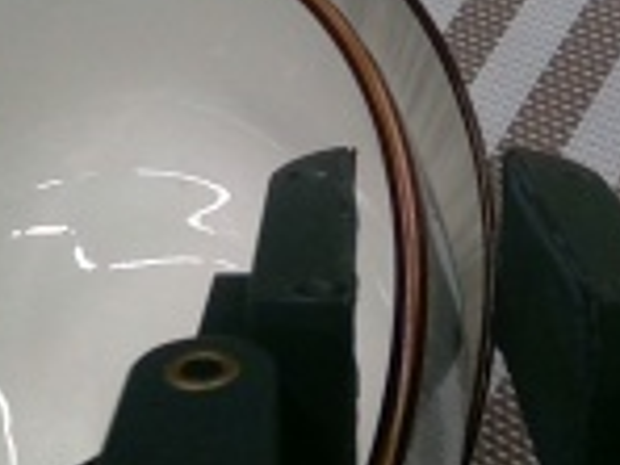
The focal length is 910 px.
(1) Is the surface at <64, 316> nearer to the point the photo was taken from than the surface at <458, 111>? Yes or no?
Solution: No.
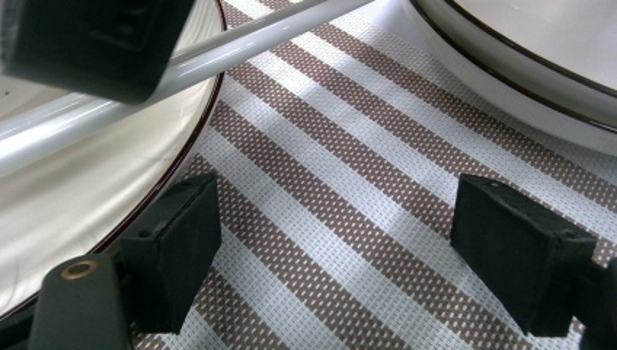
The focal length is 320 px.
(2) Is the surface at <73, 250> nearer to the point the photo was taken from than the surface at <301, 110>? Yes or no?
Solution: Yes.
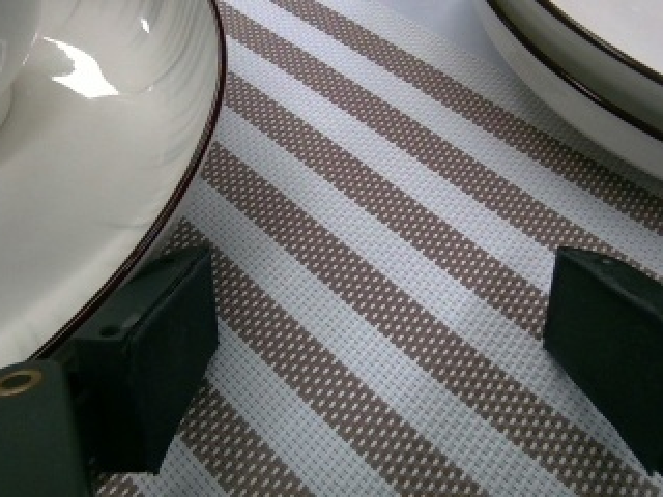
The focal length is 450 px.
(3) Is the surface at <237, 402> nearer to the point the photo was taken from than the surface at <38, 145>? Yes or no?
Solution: Yes.
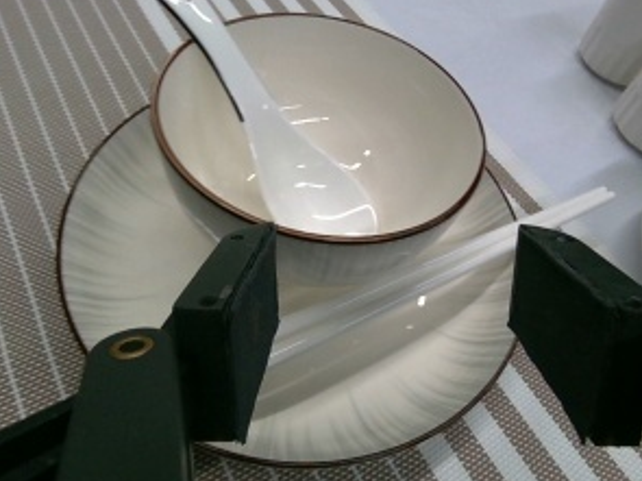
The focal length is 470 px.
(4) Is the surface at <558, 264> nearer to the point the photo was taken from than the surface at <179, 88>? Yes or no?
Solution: Yes.
